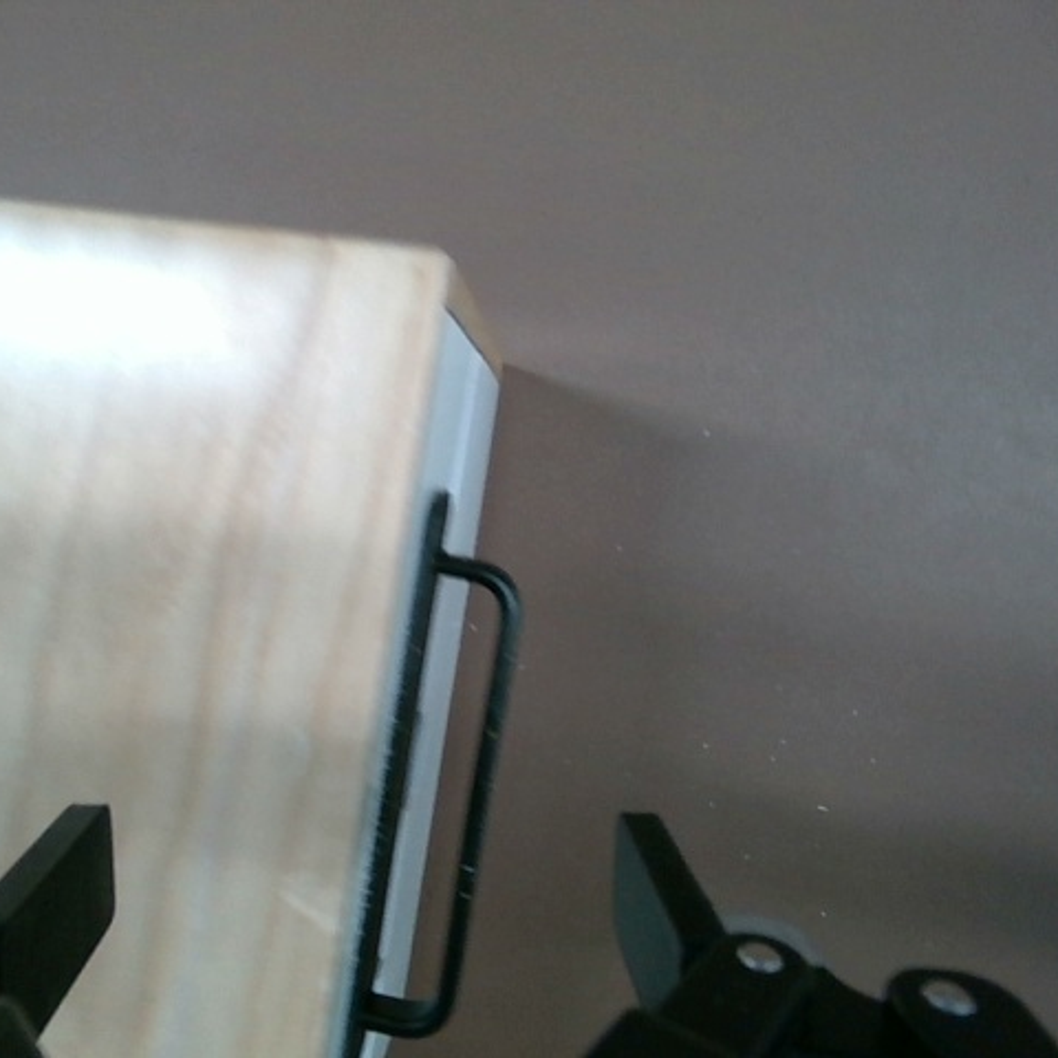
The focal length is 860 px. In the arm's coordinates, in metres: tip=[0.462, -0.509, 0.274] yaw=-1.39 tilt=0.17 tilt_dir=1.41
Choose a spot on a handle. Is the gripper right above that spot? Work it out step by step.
Handle: at (479, 774)
Spot straight below the gripper: (487, 640)
Offset right in the picture ≈ 0.010 m
Offset up in the picture ≈ -0.023 m
Picture right, in the arm's axes = (cos(yaw), sin(yaw)) = (cos(-1.39), sin(-1.39)) = (0.180, -0.984)
Picture up, in the arm's axes = (-sin(yaw), cos(yaw)) = (0.984, 0.180)
Move = offset right × picture right + offset up × picture up = 0.010 × (0.180, -0.984) + (-0.023) × (0.984, 0.180) = (-0.021, -0.014) m
New position = tip + move = (0.462, -0.509) + (-0.021, -0.014) = (0.441, -0.523) m
Distance to move = √((-0.021)² + (-0.014)²) = 0.025 m
Lined up (within 0.02 m)? 0.025 ≥ 0.02, so no
